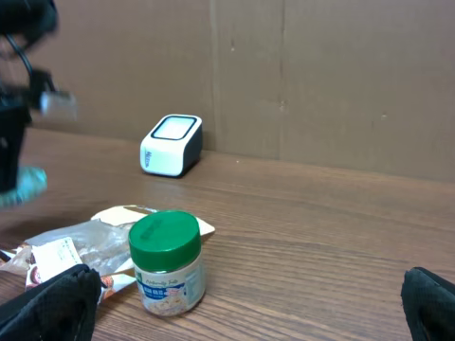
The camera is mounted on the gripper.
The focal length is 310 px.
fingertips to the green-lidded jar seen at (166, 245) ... 8 inches
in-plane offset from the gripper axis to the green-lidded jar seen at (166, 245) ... left by 3 inches / down by 4 inches
